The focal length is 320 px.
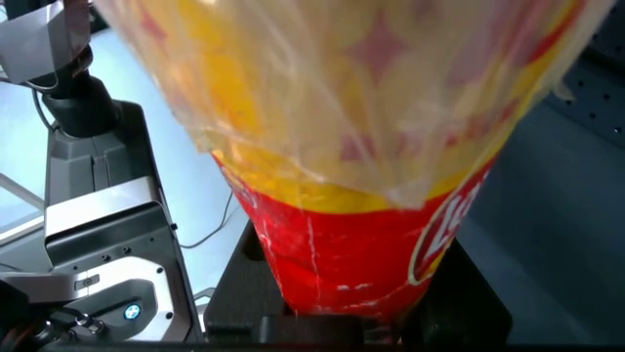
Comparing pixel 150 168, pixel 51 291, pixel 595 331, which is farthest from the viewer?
pixel 150 168

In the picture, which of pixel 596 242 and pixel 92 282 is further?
pixel 92 282

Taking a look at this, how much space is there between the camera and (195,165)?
1603 millimetres

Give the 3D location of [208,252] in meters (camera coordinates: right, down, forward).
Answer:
(-0.414, 0.317, 1.327)

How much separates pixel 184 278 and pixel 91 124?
29.1cm

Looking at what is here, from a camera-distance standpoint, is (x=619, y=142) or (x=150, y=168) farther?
(x=150, y=168)

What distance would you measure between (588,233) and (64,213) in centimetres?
59.0

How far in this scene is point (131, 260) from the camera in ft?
1.331

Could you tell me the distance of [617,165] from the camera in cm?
30.3

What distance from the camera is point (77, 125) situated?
0.487 m

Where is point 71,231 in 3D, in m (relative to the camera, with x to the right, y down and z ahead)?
(-0.308, 0.071, 0.415)

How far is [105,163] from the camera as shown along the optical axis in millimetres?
488

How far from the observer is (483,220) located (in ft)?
0.958

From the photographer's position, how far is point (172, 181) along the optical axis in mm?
1573

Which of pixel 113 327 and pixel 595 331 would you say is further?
pixel 113 327

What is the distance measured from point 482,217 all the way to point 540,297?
76 millimetres

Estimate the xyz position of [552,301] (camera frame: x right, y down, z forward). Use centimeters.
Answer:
(19.3, 9.9, 25.0)

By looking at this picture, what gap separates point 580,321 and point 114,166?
0.571 metres

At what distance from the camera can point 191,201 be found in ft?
4.873

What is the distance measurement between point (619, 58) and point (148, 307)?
548 mm

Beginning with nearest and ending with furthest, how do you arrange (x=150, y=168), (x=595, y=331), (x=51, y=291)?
(x=595, y=331)
(x=51, y=291)
(x=150, y=168)

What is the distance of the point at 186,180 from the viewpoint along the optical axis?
1.562 meters

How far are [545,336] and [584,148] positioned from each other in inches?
7.71
